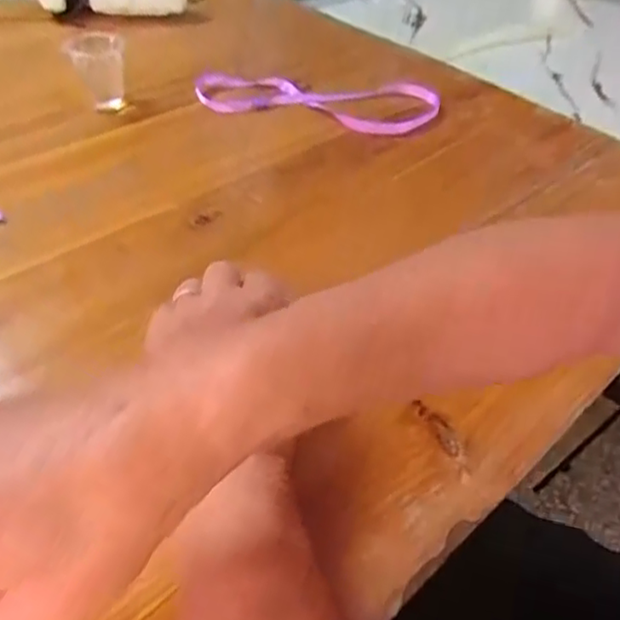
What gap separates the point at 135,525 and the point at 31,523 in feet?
0.090

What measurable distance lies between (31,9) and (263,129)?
15.18 inches

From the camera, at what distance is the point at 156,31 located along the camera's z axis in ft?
2.458

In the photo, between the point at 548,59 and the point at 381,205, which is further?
the point at 548,59

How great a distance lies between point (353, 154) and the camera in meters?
0.526

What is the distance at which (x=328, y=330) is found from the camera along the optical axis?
0.210 metres

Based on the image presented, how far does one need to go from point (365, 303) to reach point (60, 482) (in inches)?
4.57

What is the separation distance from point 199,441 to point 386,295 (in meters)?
0.090

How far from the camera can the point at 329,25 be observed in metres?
0.831

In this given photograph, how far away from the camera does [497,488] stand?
12.97 inches

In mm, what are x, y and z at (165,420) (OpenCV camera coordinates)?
(-42, 32, 182)

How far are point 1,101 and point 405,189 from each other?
1.247 ft

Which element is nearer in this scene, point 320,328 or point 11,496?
point 11,496

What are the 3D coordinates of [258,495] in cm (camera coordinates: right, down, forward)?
(-2.1, 7.7, 25.7)

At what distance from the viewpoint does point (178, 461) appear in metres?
0.181

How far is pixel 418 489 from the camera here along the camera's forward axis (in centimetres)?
32.2

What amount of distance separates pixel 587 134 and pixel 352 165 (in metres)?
0.252

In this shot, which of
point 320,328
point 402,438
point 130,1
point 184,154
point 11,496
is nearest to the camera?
point 11,496

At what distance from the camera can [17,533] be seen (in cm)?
16.5

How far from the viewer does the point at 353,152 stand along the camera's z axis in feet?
1.720

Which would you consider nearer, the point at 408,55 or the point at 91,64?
the point at 91,64

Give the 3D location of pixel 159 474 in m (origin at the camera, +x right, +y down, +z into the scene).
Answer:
(-0.043, 0.047, 0.179)

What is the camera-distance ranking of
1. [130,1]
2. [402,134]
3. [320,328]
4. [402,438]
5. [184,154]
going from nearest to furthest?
[320,328], [402,438], [184,154], [402,134], [130,1]
